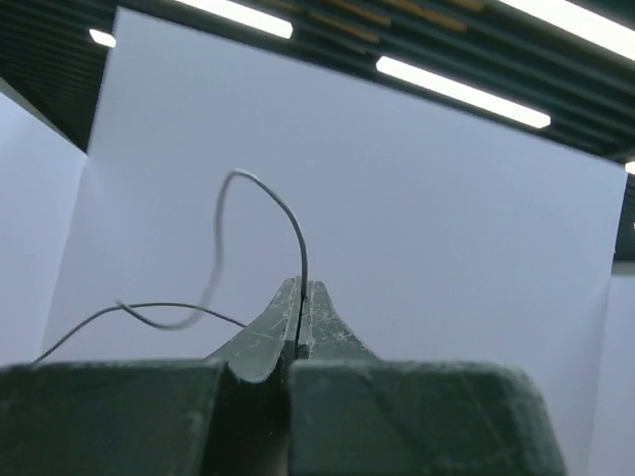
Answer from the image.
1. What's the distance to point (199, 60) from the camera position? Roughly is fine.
0.73m.
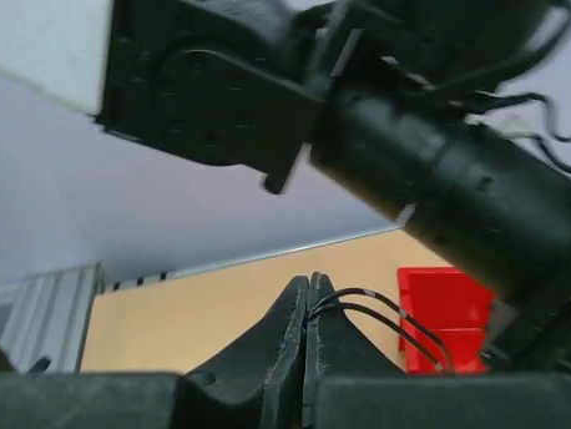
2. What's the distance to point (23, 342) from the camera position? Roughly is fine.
0.55m.
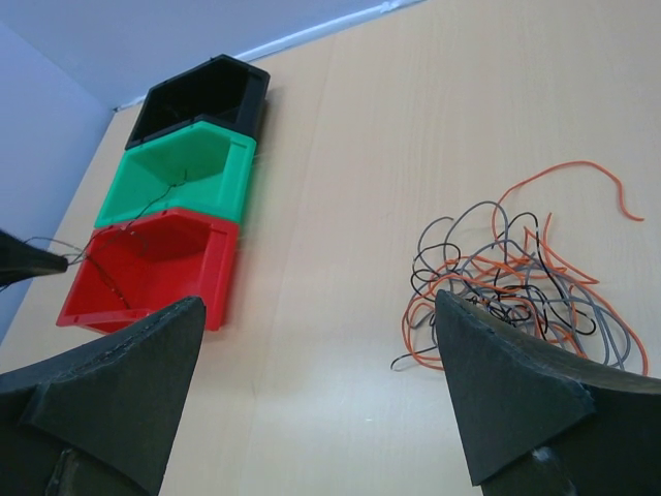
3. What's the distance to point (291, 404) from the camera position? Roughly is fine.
0.35m.
